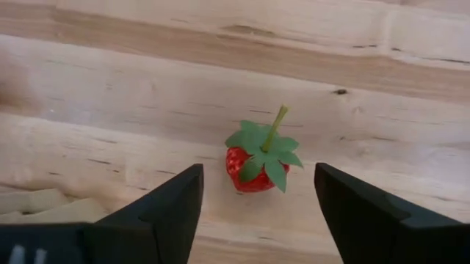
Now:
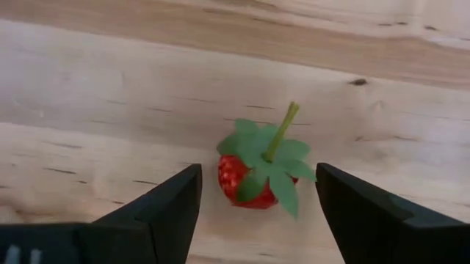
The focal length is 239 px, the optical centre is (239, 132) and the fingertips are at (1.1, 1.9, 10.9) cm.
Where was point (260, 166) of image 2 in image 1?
[258, 154]
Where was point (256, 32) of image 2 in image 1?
[258, 53]
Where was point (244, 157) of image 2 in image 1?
[246, 147]
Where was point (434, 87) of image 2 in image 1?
[403, 96]
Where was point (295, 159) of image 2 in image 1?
[286, 150]
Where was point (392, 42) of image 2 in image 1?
[365, 60]
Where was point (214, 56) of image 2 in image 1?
[225, 71]
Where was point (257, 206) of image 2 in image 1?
[256, 186]
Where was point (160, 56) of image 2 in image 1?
[183, 71]
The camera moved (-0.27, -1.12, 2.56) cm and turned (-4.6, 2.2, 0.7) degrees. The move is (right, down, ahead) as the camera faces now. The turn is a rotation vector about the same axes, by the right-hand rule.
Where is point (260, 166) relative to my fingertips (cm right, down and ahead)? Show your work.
Match in image 1: (258, 154)
Lens distortion: small
With the camera's turn undone = (258, 154) rotated by (4.6, -2.2, -0.7) degrees = (249, 135)
Disparity in y = 135 - 166 = -31 px
Pixels from centre = 135 - 132 = 3 px
Depth = (focal length × move down - pixels from centre × move ahead) / disparity = (239 × (-1.12) - 3 × 2.56) / (-31) = (-267.68 - 7.68) / (-31) = -275.36 / (-31) = 8.9 cm
Right of the camera = (x - centre x) × depth / focal length = (260 - 239) × 8.9 / 239 = 0.8 cm
Down from the camera = (y - centre y) × depth / focal length = (166 - 132) × 8.9 / 239 = 1.3 cm
Offset = (right, down, depth) - fingertips = (0.8, 1.3, 8.9) - (1.1, 1.9, 10.9) = (-0.3, -0.6, -2.0) cm
Between the fingers? maybe
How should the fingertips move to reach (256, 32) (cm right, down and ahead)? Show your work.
Match in image 1: (258, 53)
Lens distortion: small
With the camera's turn undone = (258, 53) rotated by (4.6, -2.2, -0.7) degrees = (248, 31)
Disparity in x = 248 - 256 = -8 px, too small to triangulate
Depth by eye ≈ 10.1 cm
Right of the camera = (x - centre x) × depth / focal length = (256 - 239) × 10.1 / 239 = 0.7 cm
Down from the camera = (y - centre y) × depth / focal length = (32 - 132) × 10.1 / 239 = -4.2 cm
Offset = (right, down, depth) - fingertips = (0.7, -4.2, 10.1) - (1.1, 1.9, 10.9) = (-0.4, -6.1, -0.8) cm
Between the fingers? no
